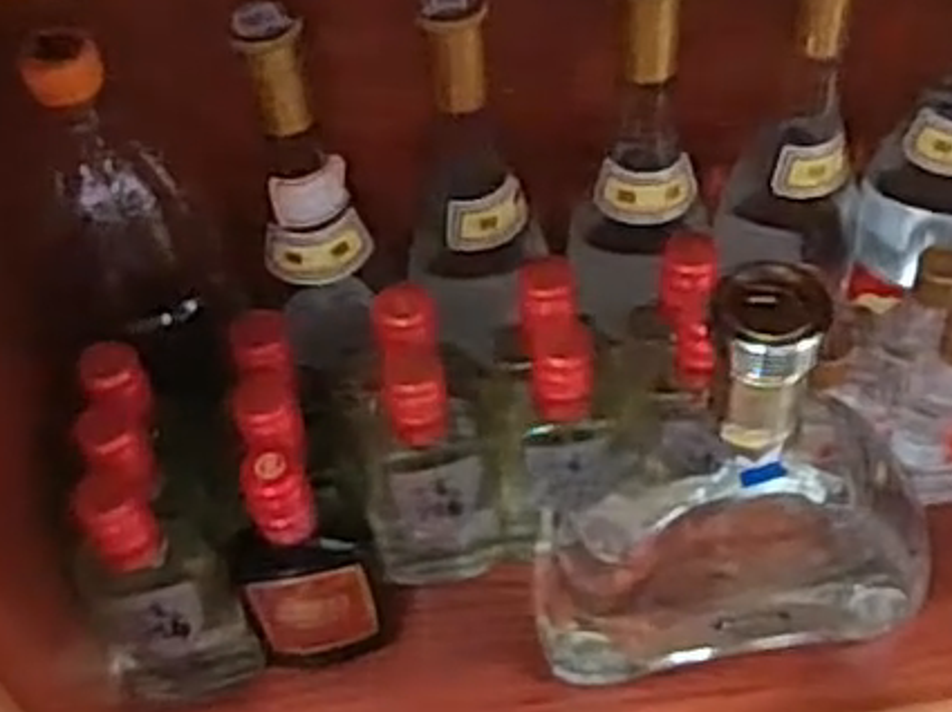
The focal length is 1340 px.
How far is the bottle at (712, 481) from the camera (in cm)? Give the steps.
Edges: (738, 266), (738, 654)
True size ≈ 16.8 cm
Apparent size = 654 − 266 = 388 px
Depth = focal length × true size / apparent size = 1340 × 16.8 / 388 = 58.0 cm
